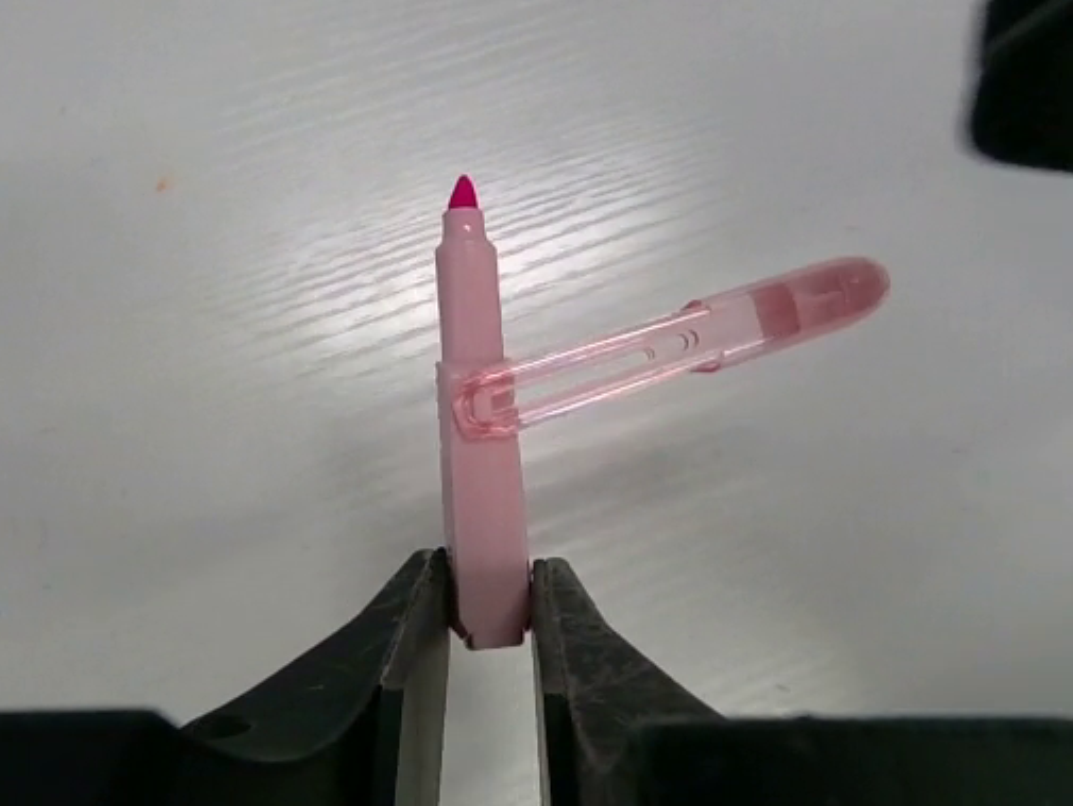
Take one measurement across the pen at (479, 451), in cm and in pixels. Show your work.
Real size ≈ 8.1 cm
Edge pixels: (461, 177), (493, 648)
Size in the image = √((493 − 461)² + (648 − 177)²) = 472 px
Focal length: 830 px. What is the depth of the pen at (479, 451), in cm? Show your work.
Depth = focal length × real size / size in the image = 830 × 8.1 / 472 = 14.2 cm
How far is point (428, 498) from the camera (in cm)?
19.1
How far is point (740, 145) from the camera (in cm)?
21.9
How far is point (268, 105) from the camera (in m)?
0.194
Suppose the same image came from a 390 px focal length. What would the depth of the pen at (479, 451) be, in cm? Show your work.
Depth = focal length × real size / size in the image = 390 × 8.1 / 472 = 6.7 cm
